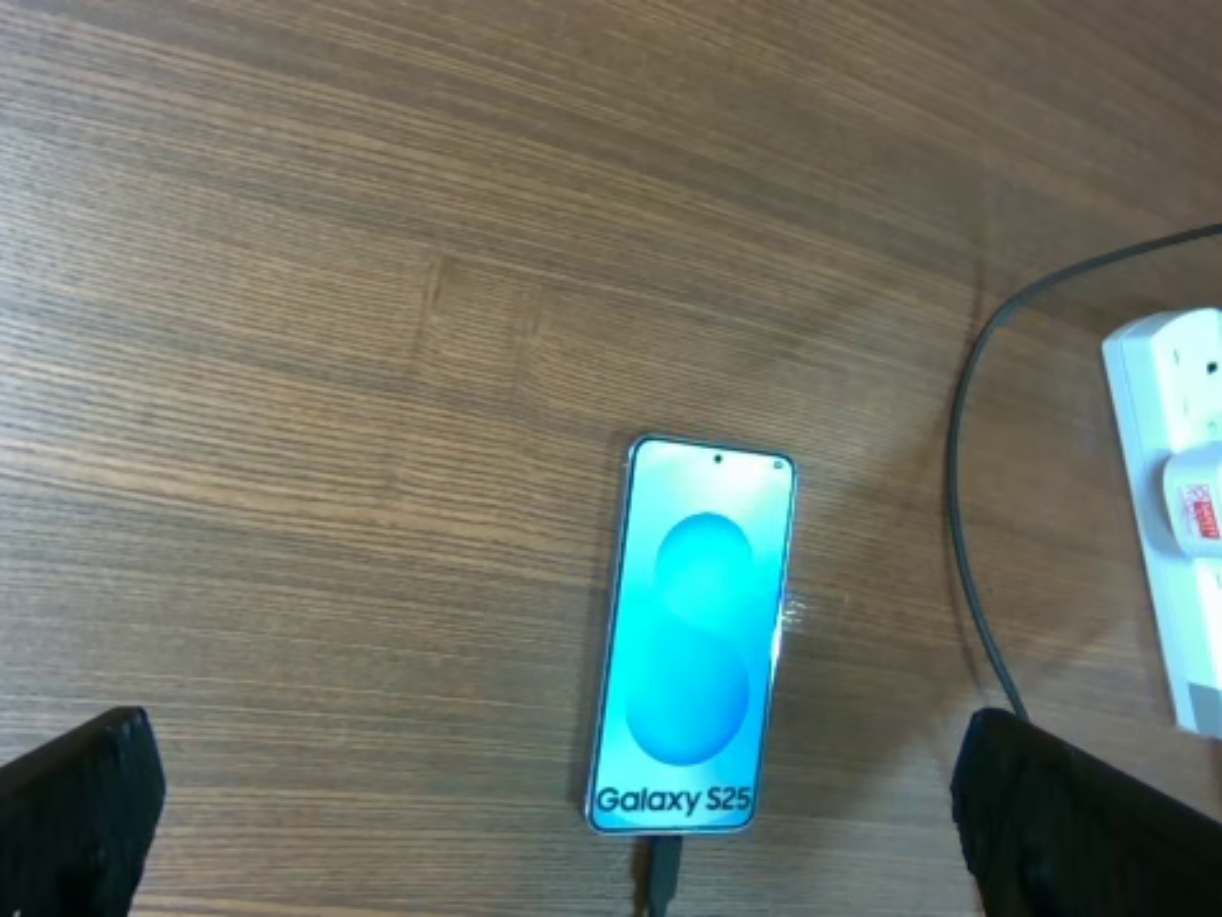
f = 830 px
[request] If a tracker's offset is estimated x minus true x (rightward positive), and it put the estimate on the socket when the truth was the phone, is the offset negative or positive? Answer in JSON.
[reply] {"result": "positive"}
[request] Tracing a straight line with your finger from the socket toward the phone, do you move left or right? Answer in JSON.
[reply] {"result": "left"}
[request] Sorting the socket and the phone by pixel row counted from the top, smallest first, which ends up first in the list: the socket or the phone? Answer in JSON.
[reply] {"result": "the socket"}
